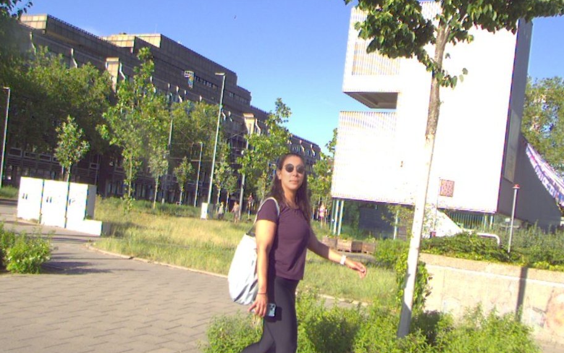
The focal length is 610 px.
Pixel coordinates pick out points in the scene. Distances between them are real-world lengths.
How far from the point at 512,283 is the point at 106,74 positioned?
78033 millimetres

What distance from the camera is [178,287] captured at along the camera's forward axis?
9.08m

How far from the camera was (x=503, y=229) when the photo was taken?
15402 mm

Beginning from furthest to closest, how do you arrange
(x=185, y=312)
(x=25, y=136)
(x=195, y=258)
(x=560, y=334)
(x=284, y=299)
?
(x=25, y=136)
(x=195, y=258)
(x=560, y=334)
(x=185, y=312)
(x=284, y=299)

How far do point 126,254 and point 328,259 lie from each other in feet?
29.4

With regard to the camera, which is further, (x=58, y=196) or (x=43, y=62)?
(x=43, y=62)

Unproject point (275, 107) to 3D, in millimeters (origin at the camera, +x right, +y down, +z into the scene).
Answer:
(-446, -4021, 38188)

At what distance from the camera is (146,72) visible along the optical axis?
88.1ft

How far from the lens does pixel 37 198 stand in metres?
20.0

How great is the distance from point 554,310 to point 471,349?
12.0 feet

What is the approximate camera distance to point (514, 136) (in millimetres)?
33637

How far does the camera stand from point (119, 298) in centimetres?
765

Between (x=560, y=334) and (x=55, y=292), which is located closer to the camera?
(x=55, y=292)

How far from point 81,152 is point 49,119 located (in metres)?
35.6

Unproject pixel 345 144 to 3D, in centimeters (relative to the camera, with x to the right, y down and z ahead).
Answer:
(372, -177, 3608)

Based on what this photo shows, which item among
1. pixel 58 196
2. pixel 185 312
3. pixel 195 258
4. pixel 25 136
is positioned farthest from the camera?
pixel 25 136

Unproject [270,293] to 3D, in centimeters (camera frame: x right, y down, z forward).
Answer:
(-7, 71, 377)

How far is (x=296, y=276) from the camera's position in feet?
12.6

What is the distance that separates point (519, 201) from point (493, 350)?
34.6m

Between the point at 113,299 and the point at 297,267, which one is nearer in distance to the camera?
the point at 297,267

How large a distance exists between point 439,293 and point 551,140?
239 feet

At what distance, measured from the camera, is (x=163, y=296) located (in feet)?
26.6

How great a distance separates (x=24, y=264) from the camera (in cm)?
857
